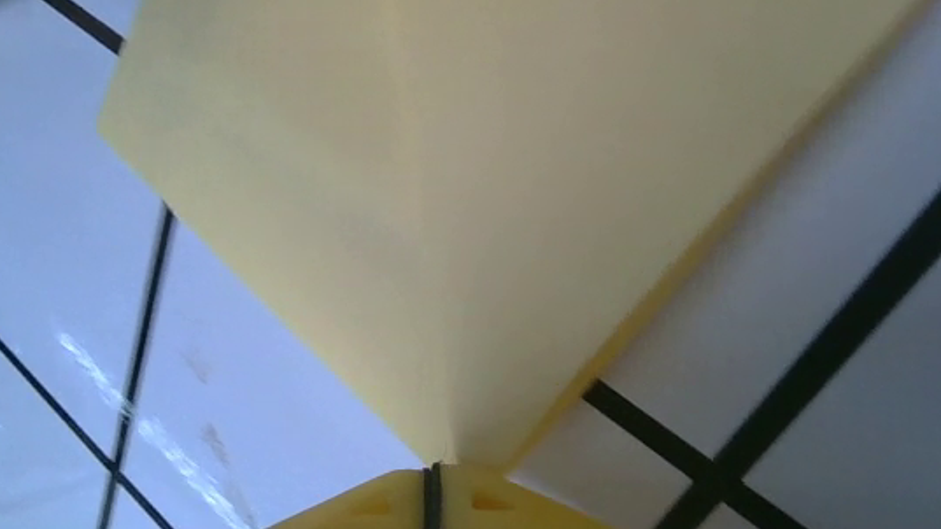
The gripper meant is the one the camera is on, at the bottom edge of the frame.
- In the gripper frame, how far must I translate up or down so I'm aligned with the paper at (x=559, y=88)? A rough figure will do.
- The gripper should go 2 inches up.
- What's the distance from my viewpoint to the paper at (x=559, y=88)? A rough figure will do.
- I'd say 3 inches.
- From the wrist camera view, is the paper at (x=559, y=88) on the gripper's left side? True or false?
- false
